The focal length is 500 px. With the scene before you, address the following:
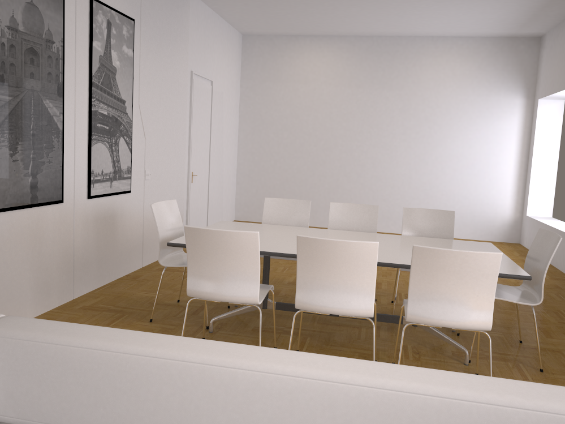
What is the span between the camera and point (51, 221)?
4080 mm

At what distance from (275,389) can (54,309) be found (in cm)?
347

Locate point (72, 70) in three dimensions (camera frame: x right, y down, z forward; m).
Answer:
(-1.76, -1.18, 4.18)

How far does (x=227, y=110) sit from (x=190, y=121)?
173 cm

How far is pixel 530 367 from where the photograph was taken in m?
3.51

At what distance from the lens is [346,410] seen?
49.5 inches

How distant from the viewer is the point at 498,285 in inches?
153

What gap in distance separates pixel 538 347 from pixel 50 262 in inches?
147

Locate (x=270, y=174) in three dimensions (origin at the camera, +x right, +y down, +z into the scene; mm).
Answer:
(-225, -709, 9502)

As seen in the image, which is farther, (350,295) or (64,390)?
(350,295)

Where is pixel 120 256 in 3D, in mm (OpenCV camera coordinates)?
(-1683, 457, 5216)

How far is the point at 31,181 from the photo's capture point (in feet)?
12.4

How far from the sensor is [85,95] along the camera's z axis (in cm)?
439

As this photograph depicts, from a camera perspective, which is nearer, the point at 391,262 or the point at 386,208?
the point at 391,262

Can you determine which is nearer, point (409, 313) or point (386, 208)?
point (409, 313)

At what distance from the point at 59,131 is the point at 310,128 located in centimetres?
575

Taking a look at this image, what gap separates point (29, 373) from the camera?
143 centimetres

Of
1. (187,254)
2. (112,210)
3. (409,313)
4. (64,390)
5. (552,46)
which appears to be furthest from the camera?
(552,46)

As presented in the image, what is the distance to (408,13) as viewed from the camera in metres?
7.32

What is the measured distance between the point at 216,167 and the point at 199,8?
2534 millimetres

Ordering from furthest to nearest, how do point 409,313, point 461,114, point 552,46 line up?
point 461,114, point 552,46, point 409,313

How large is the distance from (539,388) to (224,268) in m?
2.09

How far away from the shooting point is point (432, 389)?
4.07ft
